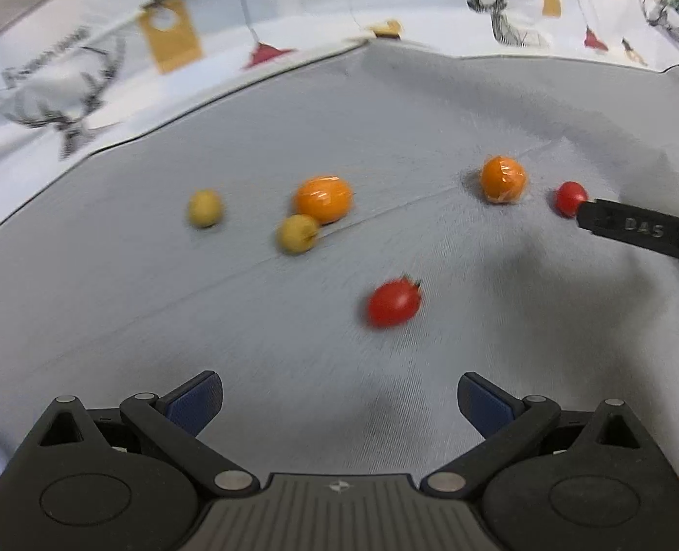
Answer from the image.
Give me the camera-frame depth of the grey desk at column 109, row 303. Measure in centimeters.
23.1

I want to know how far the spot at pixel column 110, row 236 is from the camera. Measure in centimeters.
25.9

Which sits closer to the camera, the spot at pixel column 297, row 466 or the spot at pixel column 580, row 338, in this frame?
spot at pixel column 297, row 466

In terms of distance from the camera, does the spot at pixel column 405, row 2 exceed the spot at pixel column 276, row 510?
Yes.

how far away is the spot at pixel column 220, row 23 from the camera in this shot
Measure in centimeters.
34.8

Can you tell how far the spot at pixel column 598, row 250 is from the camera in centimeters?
24.0

